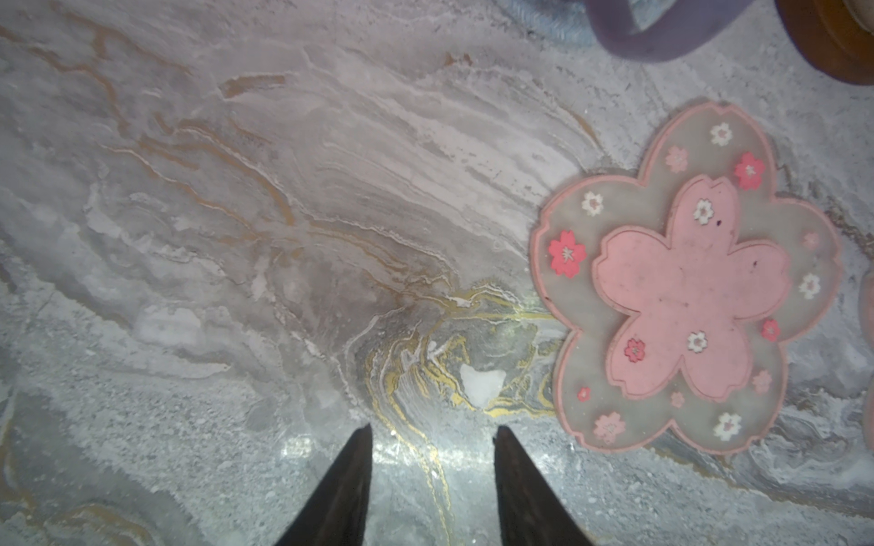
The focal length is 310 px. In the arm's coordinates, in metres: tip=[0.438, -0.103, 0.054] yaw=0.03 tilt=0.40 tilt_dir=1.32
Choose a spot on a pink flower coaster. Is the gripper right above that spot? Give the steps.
Pink flower coaster: pixel (687, 270)
Going straight down, the gripper lands at: (419, 383)
Gap right in the image: about 0.123 m
Gap up in the image: about 0.044 m
Image right, in the arm's axes = (cos(yaw), sin(yaw)) = (cos(0.03), sin(0.03)) = (1.000, 0.030)
Image up, in the arm's axes = (-sin(yaw), cos(yaw)) = (-0.030, 1.000)
Move = gap right * image right + gap up * image up = 0.123 * (1.000, 0.030) + 0.044 * (-0.030, 1.000) = (0.122, 0.048) m
Goal = tip + move = (0.438, -0.103) + (0.122, 0.048) = (0.560, -0.055) m
Length of the move = sqrt(0.122^2 + 0.048^2) = 0.131 m
Lined up (within 0.02 m)? 0.131 >= 0.02, so no
